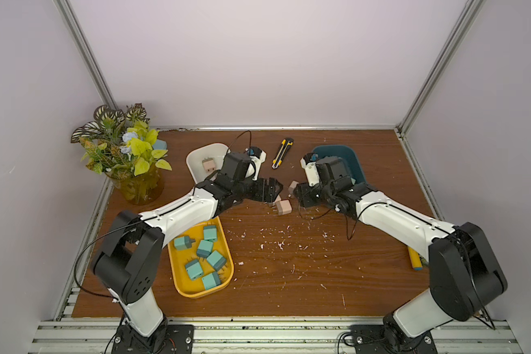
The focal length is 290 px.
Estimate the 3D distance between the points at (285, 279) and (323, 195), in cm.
28.6
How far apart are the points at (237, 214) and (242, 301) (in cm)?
26.8
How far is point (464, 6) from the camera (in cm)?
87.7
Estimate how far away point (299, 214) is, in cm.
98.0
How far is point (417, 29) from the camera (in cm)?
97.1
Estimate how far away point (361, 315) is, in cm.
78.9
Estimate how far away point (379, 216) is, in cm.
57.8
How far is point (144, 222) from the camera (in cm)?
49.8
